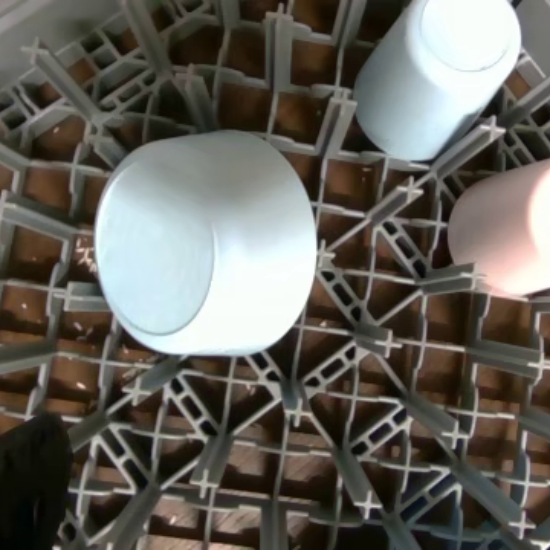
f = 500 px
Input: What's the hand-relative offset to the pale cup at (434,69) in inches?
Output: 2.4 in to the right, 2.4 in up and 7.4 in forward
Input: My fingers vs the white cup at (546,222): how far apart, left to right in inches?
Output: 4.3 in to the right
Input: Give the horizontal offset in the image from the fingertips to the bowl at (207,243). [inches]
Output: 1.6 in to the left
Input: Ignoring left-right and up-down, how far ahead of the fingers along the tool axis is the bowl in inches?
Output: roughly 4.7 in
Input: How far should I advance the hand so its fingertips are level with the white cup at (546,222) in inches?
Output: roughly 5.5 in
